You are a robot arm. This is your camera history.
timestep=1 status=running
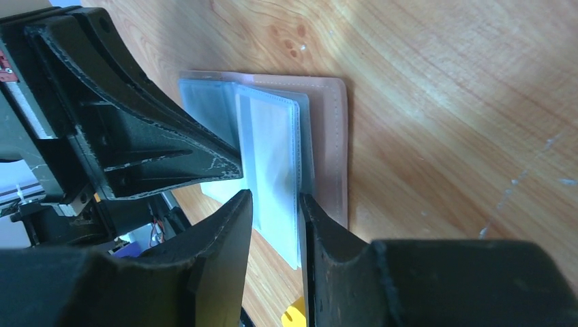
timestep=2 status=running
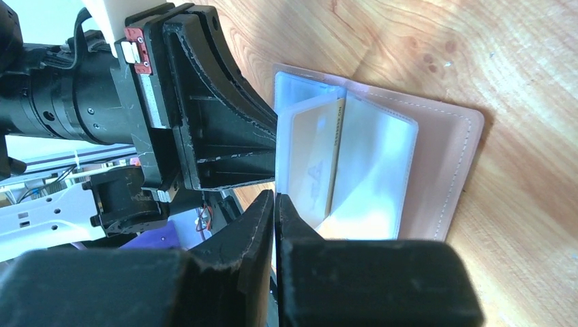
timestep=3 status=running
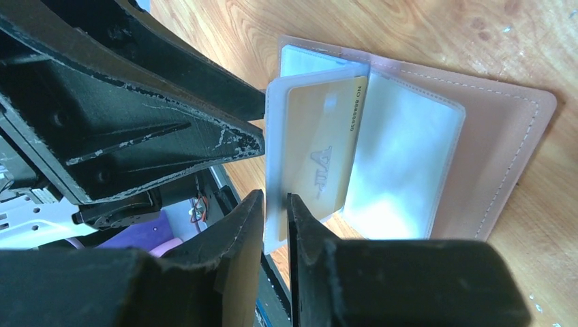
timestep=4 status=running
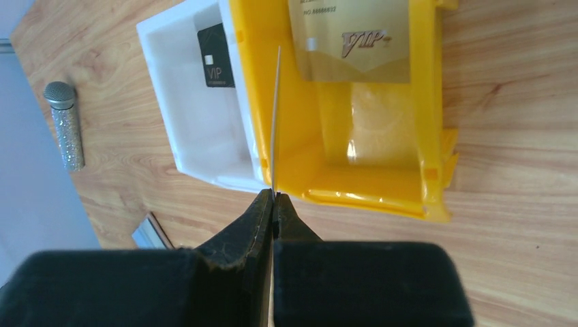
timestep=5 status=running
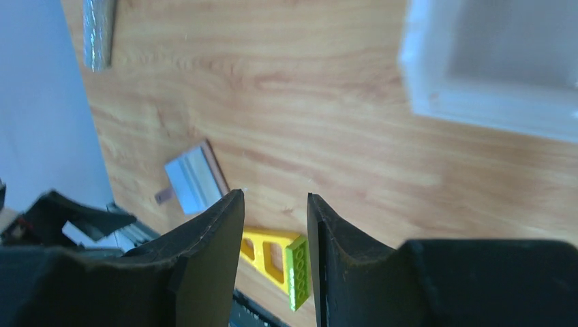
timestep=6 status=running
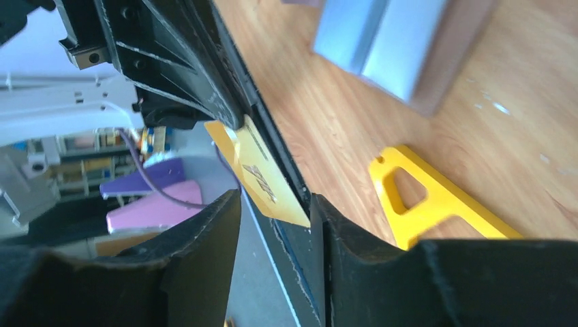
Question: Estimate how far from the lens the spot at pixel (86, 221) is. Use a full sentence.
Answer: In camera coordinates, the spot at pixel (86, 221) has a depth of 360.2 cm.

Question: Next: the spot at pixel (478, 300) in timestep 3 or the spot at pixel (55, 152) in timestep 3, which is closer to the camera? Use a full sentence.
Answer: Between the spot at pixel (55, 152) in timestep 3 and the spot at pixel (478, 300) in timestep 3, the nearer to the camera turns out to be the spot at pixel (478, 300) in timestep 3.

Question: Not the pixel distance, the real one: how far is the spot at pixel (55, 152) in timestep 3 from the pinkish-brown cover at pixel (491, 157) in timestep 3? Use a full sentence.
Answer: The real-world distance between the spot at pixel (55, 152) in timestep 3 and the pinkish-brown cover at pixel (491, 157) in timestep 3 is approximately 16.7 cm.

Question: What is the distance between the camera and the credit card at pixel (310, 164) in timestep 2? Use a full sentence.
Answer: Measured from the camera, the credit card at pixel (310, 164) in timestep 2 is 15.9 cm away.

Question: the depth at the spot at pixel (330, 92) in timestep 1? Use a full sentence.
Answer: The depth of the spot at pixel (330, 92) in timestep 1 is 12.5 cm.

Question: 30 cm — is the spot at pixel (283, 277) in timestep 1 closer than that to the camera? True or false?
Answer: True.

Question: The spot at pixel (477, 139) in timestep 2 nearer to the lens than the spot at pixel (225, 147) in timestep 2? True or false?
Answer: True.

